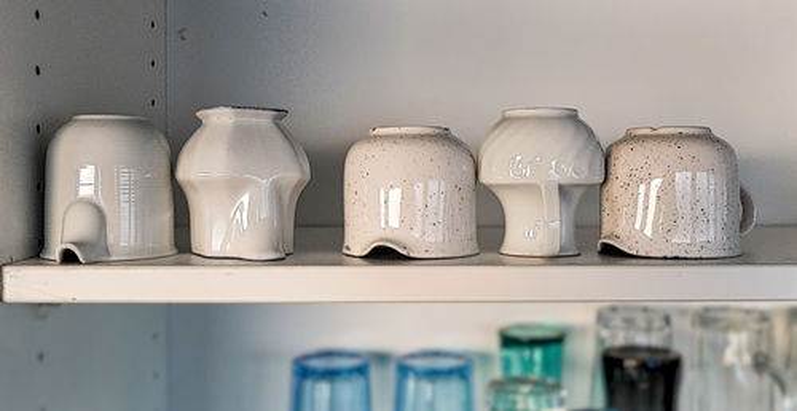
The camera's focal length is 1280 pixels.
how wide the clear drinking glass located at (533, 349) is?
about 56 millimetres
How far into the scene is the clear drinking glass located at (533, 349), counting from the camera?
about 1159 millimetres
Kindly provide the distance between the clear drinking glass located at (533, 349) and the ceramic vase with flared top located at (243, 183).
about 367 millimetres
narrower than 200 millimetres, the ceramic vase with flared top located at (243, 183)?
yes
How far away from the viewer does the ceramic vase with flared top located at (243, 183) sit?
about 915 millimetres
